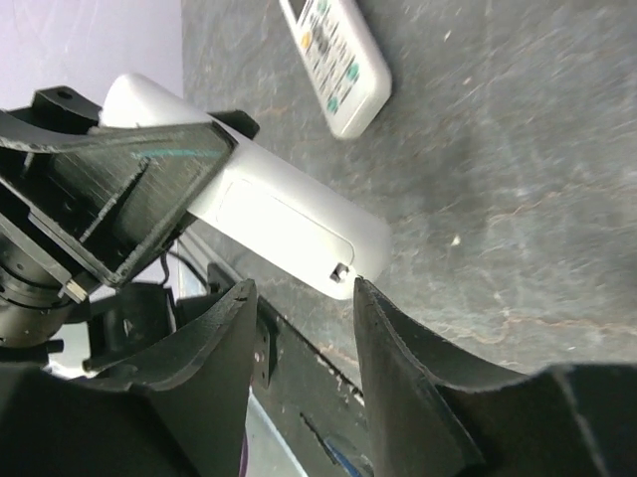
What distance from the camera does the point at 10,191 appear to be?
0.613 ft

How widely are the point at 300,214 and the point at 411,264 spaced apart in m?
0.086

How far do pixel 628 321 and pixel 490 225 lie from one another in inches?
2.49

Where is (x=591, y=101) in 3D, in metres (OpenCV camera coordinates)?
(0.095, -0.048, 0.151)

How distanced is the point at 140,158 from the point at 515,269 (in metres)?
0.162

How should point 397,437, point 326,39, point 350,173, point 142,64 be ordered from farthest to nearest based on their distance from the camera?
1. point 142,64
2. point 350,173
3. point 326,39
4. point 397,437

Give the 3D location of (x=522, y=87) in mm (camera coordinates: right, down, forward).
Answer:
(81, -60, 172)

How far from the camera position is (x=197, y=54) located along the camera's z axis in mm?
546

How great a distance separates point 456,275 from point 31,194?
196mm

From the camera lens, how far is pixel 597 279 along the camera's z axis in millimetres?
154

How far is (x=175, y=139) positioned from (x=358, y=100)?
10.5 centimetres

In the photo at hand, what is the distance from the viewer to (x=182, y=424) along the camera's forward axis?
6.4 centimetres

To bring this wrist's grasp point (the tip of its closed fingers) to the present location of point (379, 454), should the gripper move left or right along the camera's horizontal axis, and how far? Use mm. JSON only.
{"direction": "right", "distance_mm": 19}

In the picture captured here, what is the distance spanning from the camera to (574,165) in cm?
15.7

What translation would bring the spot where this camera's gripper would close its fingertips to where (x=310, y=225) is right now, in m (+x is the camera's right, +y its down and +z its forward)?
(0.001, -0.023, 0.031)

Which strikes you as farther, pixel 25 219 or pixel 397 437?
pixel 25 219

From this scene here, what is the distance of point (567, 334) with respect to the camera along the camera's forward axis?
165 mm

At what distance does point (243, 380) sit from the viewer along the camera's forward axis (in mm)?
119

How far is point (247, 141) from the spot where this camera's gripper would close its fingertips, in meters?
0.072

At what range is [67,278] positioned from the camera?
0.190 meters

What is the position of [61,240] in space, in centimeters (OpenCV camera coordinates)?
(-11.2, 0.1, 18.3)

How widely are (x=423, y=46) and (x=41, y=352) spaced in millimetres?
299

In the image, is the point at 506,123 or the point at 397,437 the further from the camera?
the point at 506,123

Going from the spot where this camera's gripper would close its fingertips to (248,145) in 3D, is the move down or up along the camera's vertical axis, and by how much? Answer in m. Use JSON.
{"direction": "up", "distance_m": 0.057}

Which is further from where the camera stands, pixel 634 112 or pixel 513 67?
pixel 513 67

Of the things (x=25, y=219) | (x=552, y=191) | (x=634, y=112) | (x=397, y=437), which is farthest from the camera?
(x=25, y=219)

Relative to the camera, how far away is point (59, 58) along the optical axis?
586 mm
